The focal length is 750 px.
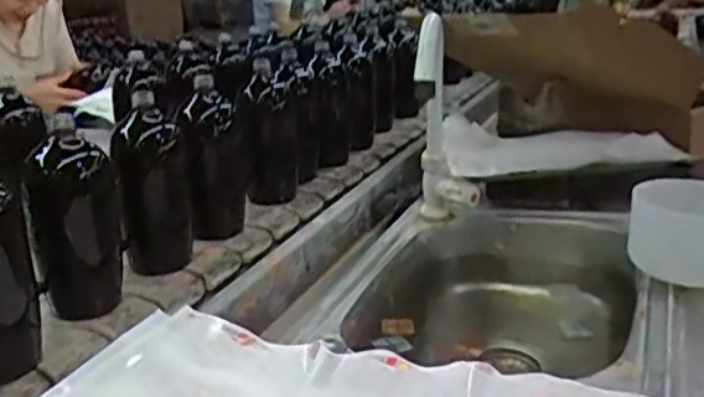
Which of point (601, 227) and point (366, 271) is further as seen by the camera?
point (601, 227)

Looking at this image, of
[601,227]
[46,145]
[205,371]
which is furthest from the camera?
[601,227]

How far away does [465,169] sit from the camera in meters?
1.173

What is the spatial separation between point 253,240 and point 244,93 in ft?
0.822

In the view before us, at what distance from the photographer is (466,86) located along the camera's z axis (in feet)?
6.905

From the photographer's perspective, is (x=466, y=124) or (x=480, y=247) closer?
(x=480, y=247)

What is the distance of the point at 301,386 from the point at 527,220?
1.728 feet

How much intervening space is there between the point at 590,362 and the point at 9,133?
884mm

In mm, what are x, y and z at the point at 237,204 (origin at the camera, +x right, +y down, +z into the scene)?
(-154, 8, 1009)

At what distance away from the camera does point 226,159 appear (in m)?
0.987

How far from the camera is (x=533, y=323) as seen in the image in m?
1.067

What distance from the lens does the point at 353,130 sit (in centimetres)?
136.8

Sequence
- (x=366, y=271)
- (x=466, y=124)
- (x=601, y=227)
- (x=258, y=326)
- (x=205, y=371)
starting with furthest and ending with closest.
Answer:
(x=466, y=124) > (x=601, y=227) > (x=366, y=271) > (x=258, y=326) > (x=205, y=371)

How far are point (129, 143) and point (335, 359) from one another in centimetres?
36.0

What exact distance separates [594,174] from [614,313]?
0.200 meters

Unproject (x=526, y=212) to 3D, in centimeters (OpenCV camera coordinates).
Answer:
(24.9, 2.0, 106.9)

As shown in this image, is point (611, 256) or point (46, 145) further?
point (611, 256)

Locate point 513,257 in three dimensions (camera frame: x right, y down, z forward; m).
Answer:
(0.235, 0.086, 1.089)

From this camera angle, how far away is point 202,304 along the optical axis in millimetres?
781

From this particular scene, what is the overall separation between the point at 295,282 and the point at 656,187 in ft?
1.411

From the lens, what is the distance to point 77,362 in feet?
2.255

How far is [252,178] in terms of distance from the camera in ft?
3.555

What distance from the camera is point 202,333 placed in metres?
0.710
